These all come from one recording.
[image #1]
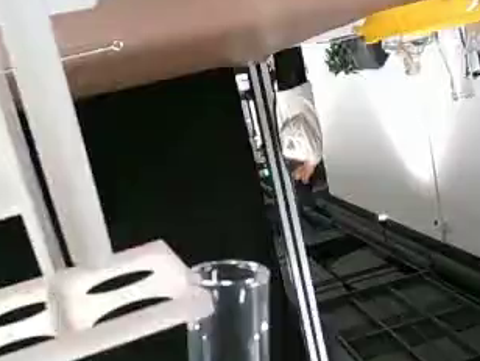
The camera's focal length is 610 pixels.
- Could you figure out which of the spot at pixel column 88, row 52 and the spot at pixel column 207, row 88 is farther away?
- The spot at pixel column 207, row 88
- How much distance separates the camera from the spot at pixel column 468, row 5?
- 0.68 meters
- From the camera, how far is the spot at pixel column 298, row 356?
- 1.38 meters
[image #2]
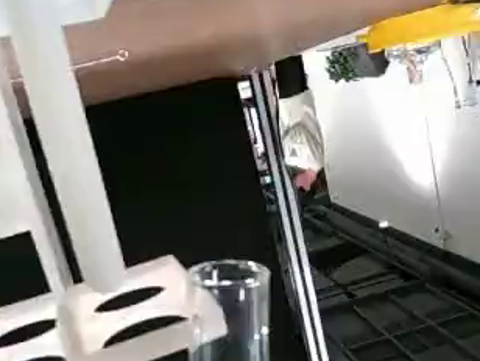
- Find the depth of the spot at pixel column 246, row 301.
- 0.13 meters
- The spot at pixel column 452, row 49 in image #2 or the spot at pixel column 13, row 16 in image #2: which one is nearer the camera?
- The spot at pixel column 13, row 16 in image #2
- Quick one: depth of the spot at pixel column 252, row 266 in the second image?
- 0.14 meters
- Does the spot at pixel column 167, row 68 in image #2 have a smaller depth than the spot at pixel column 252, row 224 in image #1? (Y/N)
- Y
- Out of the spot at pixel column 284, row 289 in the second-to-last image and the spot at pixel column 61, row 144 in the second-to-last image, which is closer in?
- The spot at pixel column 61, row 144 in the second-to-last image
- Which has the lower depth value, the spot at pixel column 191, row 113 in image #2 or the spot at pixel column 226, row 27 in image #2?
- The spot at pixel column 226, row 27 in image #2
